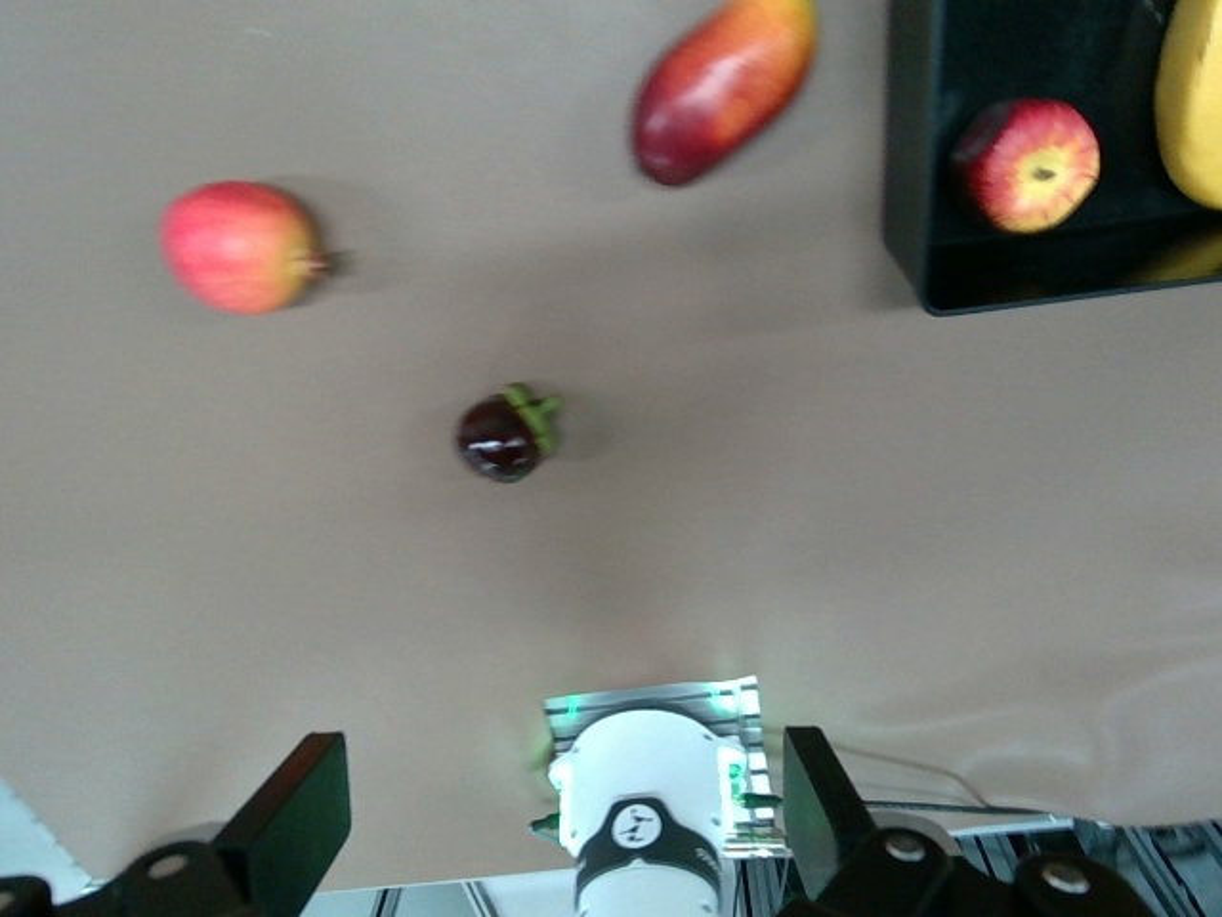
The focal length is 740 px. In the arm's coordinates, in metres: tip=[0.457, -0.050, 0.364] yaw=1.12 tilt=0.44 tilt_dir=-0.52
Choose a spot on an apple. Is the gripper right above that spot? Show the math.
Apple: at (1028, 163)
Spot straight below the gripper: (616, 278)
Error right in the picture ≈ 0.222 m
Error up in the picture ≈ 0.075 m
Picture right, in the arm's axes = (cos(yaw), sin(yaw)) = (cos(1.12), sin(1.12)) = (0.436, 0.900)
Picture up, in the arm's axes = (-sin(yaw), cos(yaw)) = (-0.900, 0.436)
Move = error right × picture right + error up × picture up = 0.222 × (0.436, 0.900) + 0.075 × (-0.900, 0.436) = (0.029, 0.233) m
Goal = tip + move = (0.457, -0.050) + (0.029, 0.233) = (0.486, 0.183) m
Distance to move = √(0.029² + 0.233²) = 0.235 m
Lined up (within 0.02 m)? 0.235 ≥ 0.02, so no
